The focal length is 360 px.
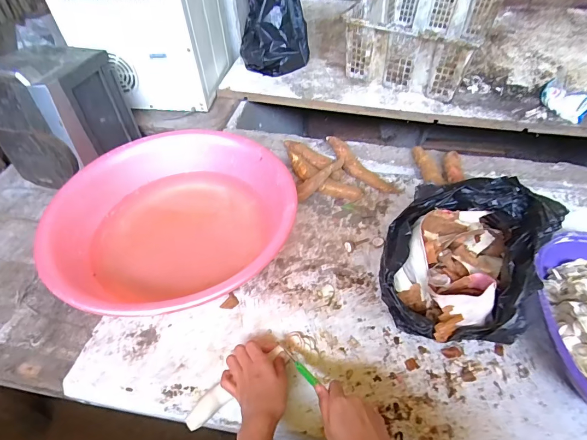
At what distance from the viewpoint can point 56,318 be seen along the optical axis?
1.942 ft

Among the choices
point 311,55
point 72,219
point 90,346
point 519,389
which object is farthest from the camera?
point 311,55

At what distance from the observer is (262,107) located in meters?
1.125

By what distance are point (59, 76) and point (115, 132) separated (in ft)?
0.557

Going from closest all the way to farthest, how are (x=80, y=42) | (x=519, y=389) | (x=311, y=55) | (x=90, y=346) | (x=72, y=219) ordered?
(x=519, y=389) < (x=90, y=346) < (x=72, y=219) < (x=80, y=42) < (x=311, y=55)

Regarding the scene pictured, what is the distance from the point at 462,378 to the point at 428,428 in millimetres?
88

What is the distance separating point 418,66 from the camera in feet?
2.938

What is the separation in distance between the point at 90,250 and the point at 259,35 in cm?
70.3

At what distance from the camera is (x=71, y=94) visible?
2.238 feet

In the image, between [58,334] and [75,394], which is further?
[58,334]

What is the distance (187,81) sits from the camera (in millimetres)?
876

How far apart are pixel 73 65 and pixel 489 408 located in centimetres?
90.9

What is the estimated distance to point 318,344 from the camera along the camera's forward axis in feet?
1.794

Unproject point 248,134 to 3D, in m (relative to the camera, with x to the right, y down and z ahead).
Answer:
(-0.117, -0.223, 0.921)

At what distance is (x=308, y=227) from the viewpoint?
71.3cm

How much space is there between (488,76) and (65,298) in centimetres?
113.6

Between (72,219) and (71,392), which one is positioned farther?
(72,219)

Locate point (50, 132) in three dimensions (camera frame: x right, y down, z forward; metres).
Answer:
(-0.462, -0.166, 0.677)

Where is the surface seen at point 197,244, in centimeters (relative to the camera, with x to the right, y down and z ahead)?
(-19.0, 4.8, 70.6)

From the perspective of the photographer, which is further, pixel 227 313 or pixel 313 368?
pixel 227 313

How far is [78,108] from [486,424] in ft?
2.859

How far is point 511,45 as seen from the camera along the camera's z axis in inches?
44.43

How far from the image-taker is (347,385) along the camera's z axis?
50.7cm
